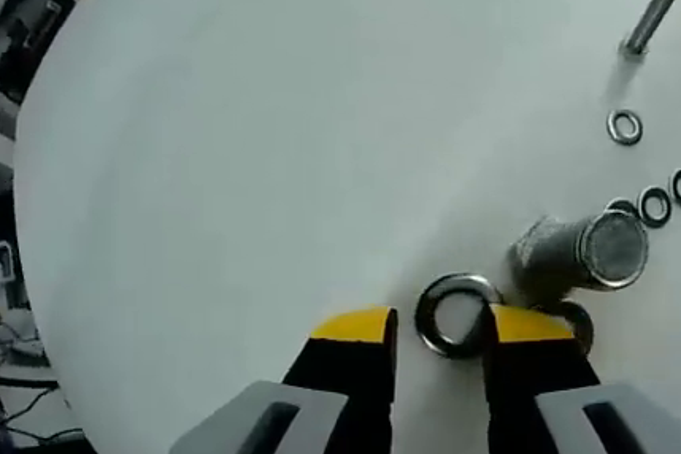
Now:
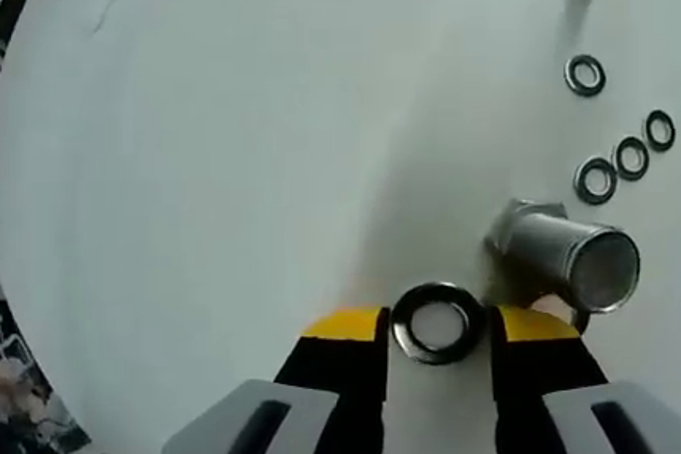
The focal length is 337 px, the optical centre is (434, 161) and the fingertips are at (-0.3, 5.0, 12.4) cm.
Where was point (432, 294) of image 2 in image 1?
[458, 286]
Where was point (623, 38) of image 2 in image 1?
[664, 102]
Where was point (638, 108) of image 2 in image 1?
[668, 164]
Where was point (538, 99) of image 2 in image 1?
[578, 141]
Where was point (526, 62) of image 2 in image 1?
[574, 107]
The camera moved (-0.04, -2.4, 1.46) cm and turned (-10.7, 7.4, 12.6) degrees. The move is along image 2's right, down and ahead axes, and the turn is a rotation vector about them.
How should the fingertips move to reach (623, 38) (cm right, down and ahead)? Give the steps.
Same point in image 1: (664, 102)
Lens distortion: noticeable, but triangulation still works here
Without the rotation = (664, 102) rotated by (10.7, -7.4, -12.6) degrees = (593, -3)
Disparity in y = -3 - 38 = -41 px
Pixels from centre = -3 - 161 = -164 px
Depth = (focal length * move down - pixels from centre * move ahead) / disparity = (337 * (-2.4) - (-164) * 1.46) / (-41) = (-808.8 - (-239.44)) / (-41) = -569.36 / (-41) = 13.9 cm
Right of the camera ~ 9.3 cm
Down from the camera ~ -6.0 cm
From the fingertips = (right, down, depth) - fingertips = (9.3, -6.0, 13.9) - (-0.3, 5.0, 12.4) = (9.6, -11.0, 1.5) cm
Between the fingers? no
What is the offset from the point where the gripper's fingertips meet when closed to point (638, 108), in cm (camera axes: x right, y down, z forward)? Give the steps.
Same point in image 1: (668, 164)
Lens distortion: noticeable, but triangulation still works here
Without the rotation = (668, 164) rotated by (10.7, -7.4, -12.6) degrees = (603, 58)
Disparity in y = 58 - 108 = -50 px
Pixels from centre = 58 - 161 = -103 px
Depth = (focal length * move down - pixels from centre * move ahead) / disparity = (337 * (-2.4) - (-103) * 1.46) / (-50) = (-808.8 - (-150.38)) / (-50) = -658.42 / (-50) = 13.2 cm
Right of the camera ~ 9.3 cm
Down from the camera ~ -2.4 cm
From the fingertips = (right, down, depth) - fingertips = (9.3, -2.4, 13.2) - (-0.3, 5.0, 12.4) = (9.6, -7.4, 0.8) cm
Between the fingers? no
